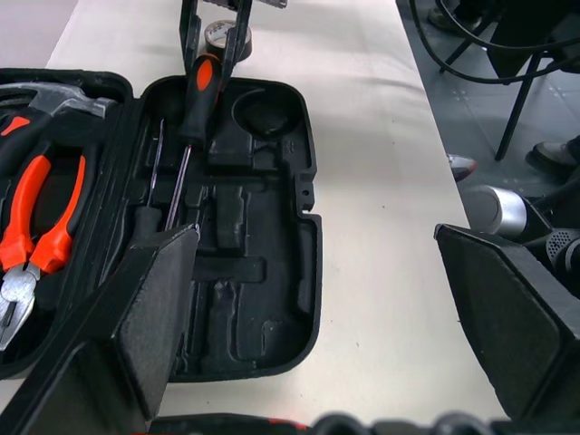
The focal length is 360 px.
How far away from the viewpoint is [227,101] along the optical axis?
1.000 ft

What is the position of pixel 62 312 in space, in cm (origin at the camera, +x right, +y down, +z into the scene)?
(-12.7, 5.2, 20.0)

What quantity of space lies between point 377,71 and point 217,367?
0.335m

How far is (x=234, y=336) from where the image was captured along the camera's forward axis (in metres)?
0.214

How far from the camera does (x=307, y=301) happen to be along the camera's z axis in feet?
0.735

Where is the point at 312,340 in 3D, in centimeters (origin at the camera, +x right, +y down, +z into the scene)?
(1.4, 7.0, 20.7)

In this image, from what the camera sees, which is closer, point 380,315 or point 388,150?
point 380,315

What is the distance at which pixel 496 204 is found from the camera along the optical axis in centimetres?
43.8

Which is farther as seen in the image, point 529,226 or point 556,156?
point 556,156

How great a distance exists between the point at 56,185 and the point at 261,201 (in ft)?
0.480

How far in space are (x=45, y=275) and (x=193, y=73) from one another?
0.176m

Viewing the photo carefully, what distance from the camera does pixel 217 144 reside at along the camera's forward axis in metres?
0.281

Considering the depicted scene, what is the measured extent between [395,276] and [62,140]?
0.268 meters

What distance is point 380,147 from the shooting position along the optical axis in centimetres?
32.5

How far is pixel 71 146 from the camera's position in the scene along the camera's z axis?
269mm

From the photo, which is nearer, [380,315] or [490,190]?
[380,315]

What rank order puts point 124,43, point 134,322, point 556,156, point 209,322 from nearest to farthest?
point 134,322
point 209,322
point 124,43
point 556,156

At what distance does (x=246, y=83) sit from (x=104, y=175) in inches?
5.63

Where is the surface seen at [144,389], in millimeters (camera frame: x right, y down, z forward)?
(-27, 32, 66)

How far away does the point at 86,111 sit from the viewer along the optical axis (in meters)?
0.292

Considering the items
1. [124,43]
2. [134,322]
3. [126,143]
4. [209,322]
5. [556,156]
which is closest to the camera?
[134,322]

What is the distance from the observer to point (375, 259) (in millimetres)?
265

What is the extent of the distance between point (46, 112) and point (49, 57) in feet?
0.341
